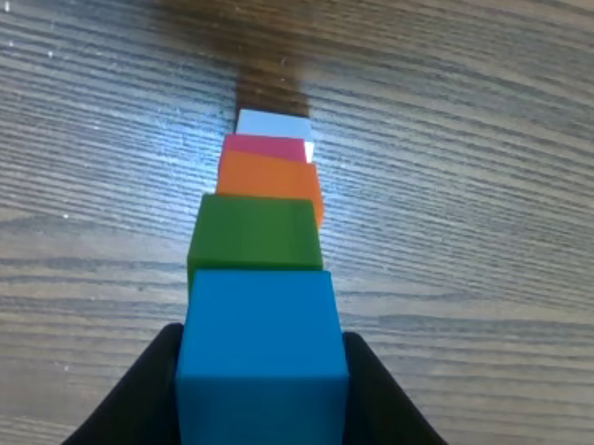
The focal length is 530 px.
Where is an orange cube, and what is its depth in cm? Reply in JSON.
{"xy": [255, 174], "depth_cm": 13.1}
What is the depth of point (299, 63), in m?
0.184
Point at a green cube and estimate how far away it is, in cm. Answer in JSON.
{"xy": [255, 232], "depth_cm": 10.7}
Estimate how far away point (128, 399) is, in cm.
7.0
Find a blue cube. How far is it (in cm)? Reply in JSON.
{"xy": [263, 365], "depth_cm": 7.8}
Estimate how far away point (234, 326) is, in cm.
8.5
